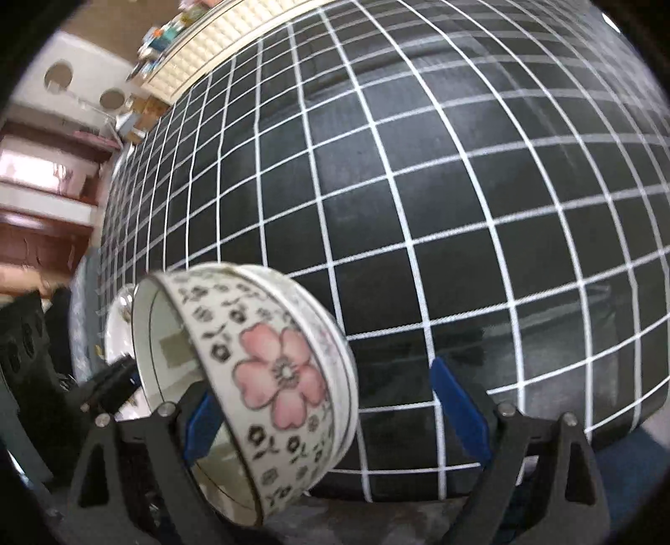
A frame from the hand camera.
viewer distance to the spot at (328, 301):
6 inches
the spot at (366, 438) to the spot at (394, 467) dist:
1 inch
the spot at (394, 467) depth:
5 inches
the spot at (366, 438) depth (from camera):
5 inches
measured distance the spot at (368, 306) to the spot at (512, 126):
6 inches
